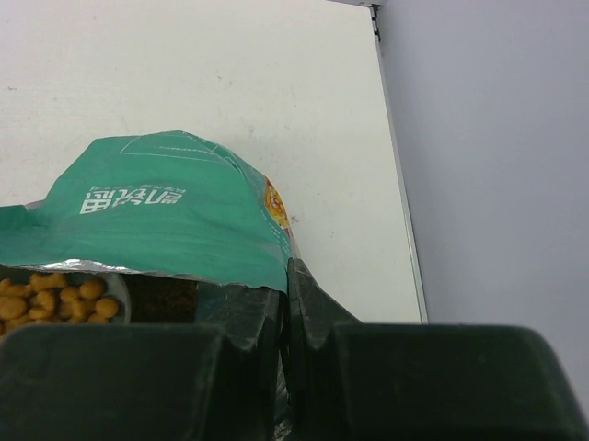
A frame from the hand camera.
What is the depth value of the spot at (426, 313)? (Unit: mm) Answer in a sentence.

Looking through the camera, the spot at (426, 313) is about 557 mm away.

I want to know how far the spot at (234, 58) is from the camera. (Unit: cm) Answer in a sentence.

Along the camera's viewing axis, the spot at (234, 58) is 54.0 cm out.

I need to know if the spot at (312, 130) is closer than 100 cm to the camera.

yes

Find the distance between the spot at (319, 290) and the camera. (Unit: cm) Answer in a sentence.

Looking through the camera, the spot at (319, 290) is about 10.5 cm away.

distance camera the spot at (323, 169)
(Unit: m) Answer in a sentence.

The distance between the lens and the spot at (323, 169) is 0.545 m.

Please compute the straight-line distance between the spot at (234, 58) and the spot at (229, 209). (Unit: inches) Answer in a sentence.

From the spot at (234, 58) to the spot at (229, 209) it is 18.6 in.

